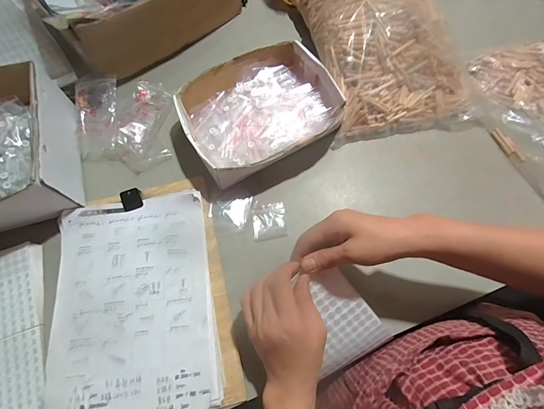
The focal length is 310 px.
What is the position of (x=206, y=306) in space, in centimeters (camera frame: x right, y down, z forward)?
(-9.0, 14.0, 43.3)

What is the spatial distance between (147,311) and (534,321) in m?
0.471

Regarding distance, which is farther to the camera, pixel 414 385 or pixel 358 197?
pixel 358 197

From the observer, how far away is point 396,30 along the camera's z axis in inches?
20.31

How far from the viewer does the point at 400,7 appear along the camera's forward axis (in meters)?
0.523

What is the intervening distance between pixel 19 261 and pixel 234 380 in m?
0.347

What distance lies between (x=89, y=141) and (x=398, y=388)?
559 millimetres

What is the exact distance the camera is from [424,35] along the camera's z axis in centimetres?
52.3

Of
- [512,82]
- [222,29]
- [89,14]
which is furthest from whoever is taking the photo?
[222,29]

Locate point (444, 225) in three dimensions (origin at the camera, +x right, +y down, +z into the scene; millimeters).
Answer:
(187, 22, 340)

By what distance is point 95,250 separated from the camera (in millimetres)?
456

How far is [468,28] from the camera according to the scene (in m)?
0.718

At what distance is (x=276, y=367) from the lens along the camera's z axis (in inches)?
13.46

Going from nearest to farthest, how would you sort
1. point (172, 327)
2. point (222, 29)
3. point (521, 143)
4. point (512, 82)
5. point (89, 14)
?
point (172, 327)
point (89, 14)
point (521, 143)
point (512, 82)
point (222, 29)

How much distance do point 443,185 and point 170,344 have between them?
49.1cm

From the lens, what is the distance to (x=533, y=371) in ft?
0.781

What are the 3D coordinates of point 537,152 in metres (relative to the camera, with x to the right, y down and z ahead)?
(0.419, -0.081, 0.495)

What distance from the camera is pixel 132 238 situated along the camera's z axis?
0.466 meters

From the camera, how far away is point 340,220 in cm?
35.4

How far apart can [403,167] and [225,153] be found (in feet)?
0.980

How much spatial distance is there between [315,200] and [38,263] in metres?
0.417

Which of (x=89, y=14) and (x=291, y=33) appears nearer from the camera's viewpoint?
(x=89, y=14)
